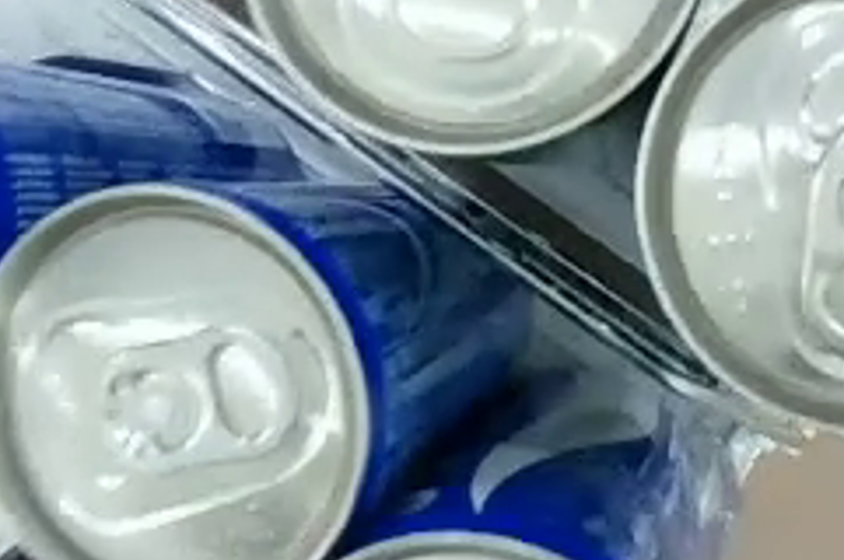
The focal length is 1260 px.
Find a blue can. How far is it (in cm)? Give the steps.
Location: (208, 376)
Opposite edges: (68, 212), (370, 514)
Size in the image = sqrt((370 - 68)**2 + (514 - 212)**2) = 427 px
Physical size ~ 5.0 cm
Distance from the camera = focal length * physical size / size in the image = 1260 * 5.0 / 427 = 14.8 cm
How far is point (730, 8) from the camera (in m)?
0.13
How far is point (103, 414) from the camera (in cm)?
14.2
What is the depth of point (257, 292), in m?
0.14
